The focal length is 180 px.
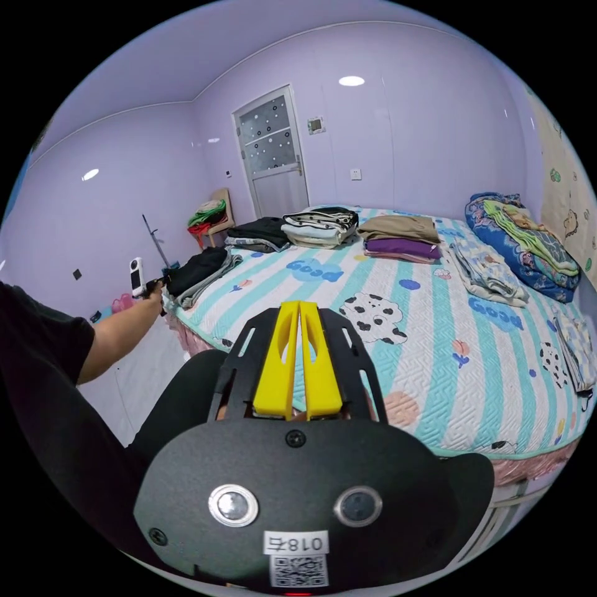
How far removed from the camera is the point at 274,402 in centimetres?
6.1

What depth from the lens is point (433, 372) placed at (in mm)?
310

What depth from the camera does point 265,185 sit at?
1.985 m

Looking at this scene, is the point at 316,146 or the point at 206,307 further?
the point at 316,146

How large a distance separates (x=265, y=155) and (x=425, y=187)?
1.828 m

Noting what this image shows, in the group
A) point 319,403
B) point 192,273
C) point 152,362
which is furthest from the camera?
point 152,362

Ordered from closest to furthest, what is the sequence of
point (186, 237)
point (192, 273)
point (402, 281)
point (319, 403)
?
point (319, 403) → point (402, 281) → point (192, 273) → point (186, 237)

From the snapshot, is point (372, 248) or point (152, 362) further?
point (152, 362)

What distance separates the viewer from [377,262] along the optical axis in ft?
2.363

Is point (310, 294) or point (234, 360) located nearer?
point (234, 360)

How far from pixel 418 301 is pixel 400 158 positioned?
150.0cm

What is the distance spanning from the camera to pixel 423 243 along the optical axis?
659 mm

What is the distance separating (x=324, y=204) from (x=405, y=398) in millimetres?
1909

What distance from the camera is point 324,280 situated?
0.667 m

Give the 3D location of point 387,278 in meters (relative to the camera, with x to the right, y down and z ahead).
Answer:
(0.333, -0.098, 0.620)

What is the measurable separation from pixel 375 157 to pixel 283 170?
1076 mm

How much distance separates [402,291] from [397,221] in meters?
0.411

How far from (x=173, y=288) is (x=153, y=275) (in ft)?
6.870

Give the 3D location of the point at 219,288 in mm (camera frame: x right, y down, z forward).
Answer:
(-341, -69, 696)

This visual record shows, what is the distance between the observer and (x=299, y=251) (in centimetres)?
90.5

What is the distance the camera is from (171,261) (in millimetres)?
2239

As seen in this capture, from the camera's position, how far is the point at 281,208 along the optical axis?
2114 millimetres

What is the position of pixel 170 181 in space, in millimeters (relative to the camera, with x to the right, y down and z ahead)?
(-1949, -1836, 1818)
